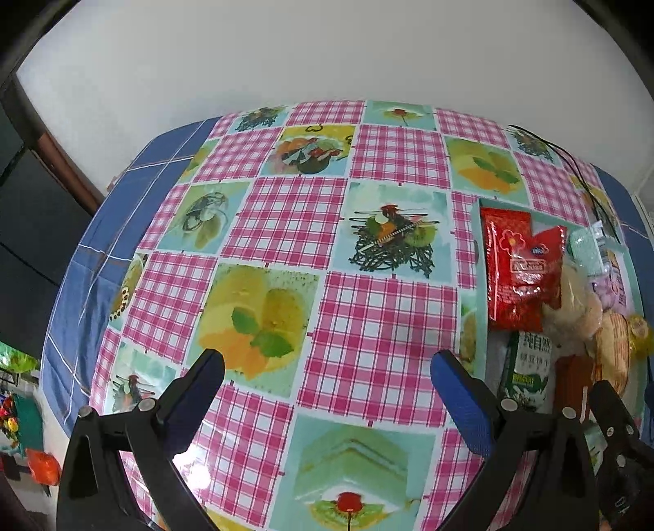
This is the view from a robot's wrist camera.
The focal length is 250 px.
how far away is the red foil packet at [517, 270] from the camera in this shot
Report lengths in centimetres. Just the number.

14.0

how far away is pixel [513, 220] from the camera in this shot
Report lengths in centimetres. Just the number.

18.6

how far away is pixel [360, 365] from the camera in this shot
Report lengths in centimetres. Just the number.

19.2

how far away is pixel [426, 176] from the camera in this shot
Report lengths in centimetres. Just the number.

26.3

